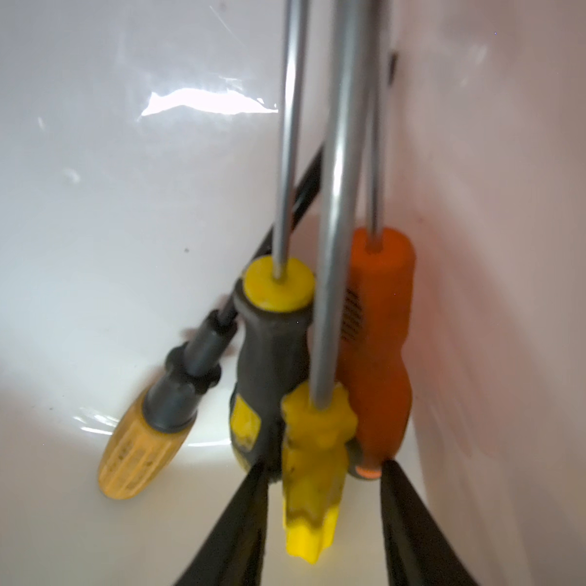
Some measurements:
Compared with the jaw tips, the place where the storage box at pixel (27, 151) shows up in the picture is higher.
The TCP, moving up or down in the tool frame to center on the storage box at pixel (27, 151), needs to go 0.080 m up.
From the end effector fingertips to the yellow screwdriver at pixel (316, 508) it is 0.010 m.
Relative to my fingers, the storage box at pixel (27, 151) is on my left.
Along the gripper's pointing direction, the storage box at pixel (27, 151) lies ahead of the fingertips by 0.036 m.
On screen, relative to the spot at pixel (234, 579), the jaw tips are higher.
